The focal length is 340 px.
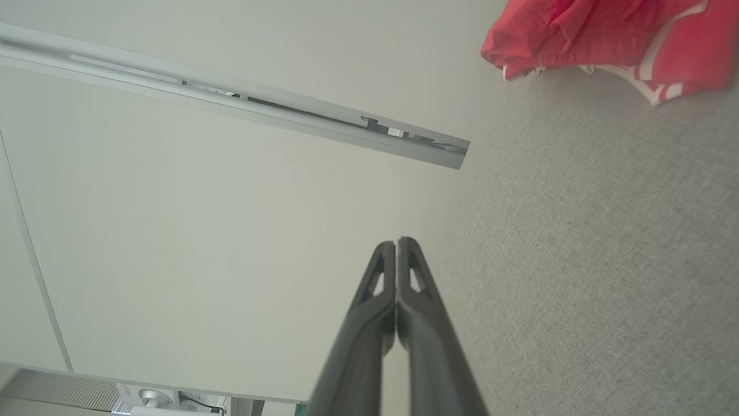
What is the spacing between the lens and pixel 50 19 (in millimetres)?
686

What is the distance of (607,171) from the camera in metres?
0.200

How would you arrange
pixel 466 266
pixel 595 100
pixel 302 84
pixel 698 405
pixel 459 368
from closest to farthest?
pixel 459 368
pixel 698 405
pixel 595 100
pixel 466 266
pixel 302 84

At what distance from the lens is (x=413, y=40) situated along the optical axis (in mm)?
666

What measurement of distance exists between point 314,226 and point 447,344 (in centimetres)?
82.3

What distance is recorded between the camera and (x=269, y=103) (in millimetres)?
752

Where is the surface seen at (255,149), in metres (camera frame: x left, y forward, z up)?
(0.253, 0.789, 0.131)

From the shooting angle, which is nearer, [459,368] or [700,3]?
[459,368]

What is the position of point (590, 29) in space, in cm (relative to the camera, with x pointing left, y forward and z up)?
(-10.7, 16.0, 8.7)

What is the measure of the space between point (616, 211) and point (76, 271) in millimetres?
1223

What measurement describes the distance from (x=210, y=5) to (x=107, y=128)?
0.359 meters

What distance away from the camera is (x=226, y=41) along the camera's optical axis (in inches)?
27.20

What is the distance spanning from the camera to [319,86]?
0.721m

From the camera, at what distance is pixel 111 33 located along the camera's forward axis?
0.694m

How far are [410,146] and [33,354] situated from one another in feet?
4.294

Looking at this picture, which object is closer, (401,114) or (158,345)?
(401,114)

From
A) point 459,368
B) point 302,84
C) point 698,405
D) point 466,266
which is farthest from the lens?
point 302,84

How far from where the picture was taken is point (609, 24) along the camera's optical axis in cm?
15.7

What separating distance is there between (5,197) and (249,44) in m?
0.715

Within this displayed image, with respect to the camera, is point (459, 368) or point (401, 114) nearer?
point (459, 368)

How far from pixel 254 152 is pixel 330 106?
203 mm

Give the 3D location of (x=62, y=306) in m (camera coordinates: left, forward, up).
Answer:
(0.885, 1.017, -0.283)

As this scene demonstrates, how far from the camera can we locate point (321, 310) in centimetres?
100.2
